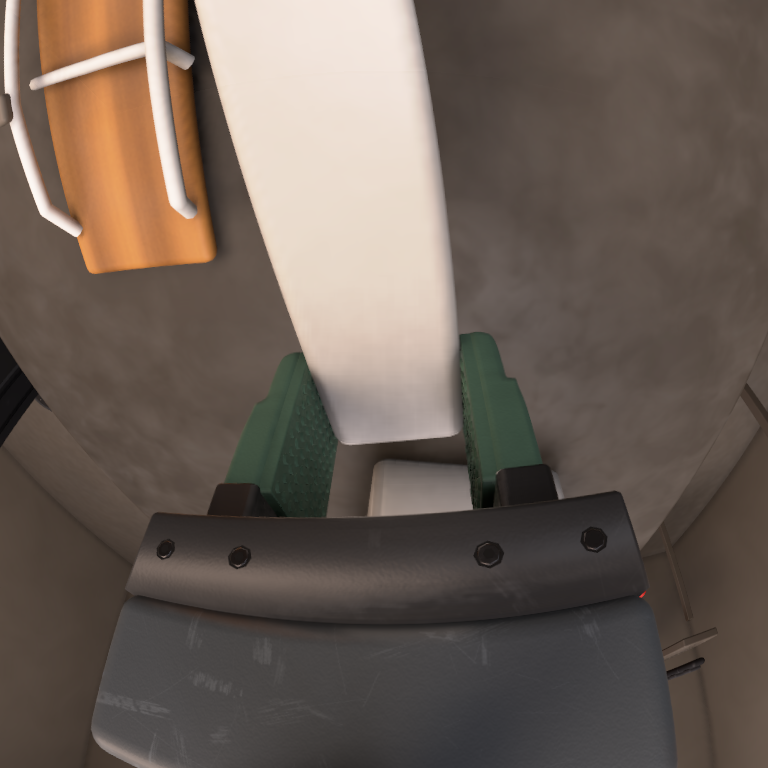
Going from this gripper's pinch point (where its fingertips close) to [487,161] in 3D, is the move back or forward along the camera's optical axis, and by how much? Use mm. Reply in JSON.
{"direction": "forward", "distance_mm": 23}

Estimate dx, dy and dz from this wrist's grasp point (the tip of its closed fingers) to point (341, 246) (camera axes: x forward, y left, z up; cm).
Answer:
(-4.3, 1.3, 3.3)

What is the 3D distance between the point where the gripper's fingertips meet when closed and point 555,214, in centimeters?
12.0

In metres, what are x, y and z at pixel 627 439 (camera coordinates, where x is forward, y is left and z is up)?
(0.272, -0.192, -0.044)

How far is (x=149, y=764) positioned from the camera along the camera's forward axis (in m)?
0.034

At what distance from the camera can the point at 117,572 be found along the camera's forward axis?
1.933m

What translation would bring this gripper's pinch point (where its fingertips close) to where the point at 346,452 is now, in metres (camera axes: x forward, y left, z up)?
(0.159, 0.031, -0.049)

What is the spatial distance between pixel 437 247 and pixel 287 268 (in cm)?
3.6

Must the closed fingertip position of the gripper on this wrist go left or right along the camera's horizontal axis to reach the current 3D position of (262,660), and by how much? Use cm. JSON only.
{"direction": "left", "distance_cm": 2.1}

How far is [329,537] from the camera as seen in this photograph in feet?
0.213

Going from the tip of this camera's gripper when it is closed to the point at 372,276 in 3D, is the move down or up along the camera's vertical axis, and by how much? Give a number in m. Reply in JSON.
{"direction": "up", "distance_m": 0.027}

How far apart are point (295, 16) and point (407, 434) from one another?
0.120 m

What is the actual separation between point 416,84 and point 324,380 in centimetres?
8.2

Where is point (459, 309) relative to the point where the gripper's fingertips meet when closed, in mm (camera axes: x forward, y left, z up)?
(76, -37, 41)

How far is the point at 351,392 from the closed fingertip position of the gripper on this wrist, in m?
0.018

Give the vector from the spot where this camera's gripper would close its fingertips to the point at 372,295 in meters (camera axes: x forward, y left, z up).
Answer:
(-0.035, 0.006, 0.023)

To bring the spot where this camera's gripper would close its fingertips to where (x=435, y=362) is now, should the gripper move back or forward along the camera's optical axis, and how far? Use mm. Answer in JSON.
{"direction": "back", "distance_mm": 22}

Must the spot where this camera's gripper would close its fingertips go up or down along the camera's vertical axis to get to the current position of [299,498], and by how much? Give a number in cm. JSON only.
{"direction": "down", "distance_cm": 2.8}

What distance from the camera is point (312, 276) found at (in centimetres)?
9.4

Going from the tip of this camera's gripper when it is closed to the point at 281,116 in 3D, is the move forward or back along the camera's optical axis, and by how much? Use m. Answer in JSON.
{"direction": "back", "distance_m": 0.063}
